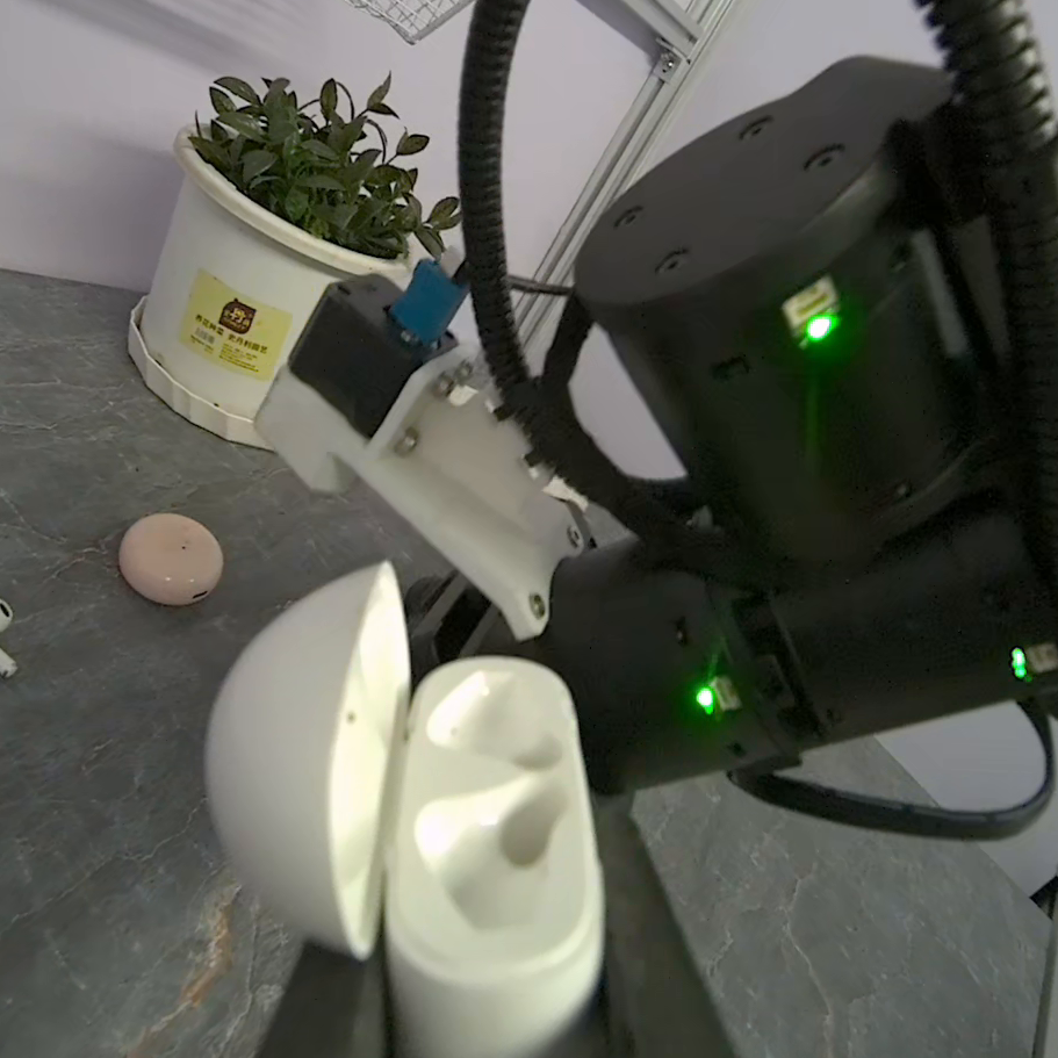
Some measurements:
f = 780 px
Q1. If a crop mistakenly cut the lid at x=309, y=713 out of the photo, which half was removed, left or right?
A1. left

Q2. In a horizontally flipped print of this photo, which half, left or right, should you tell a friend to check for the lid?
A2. right

